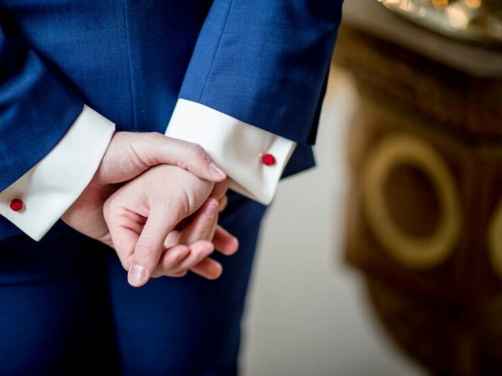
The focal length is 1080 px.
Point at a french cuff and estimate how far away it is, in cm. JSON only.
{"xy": [56, 176], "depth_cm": 79.5}
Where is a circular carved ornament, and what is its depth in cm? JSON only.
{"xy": [381, 213], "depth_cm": 152.8}
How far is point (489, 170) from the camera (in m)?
1.325
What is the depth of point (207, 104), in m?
0.813
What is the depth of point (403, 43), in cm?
132.5
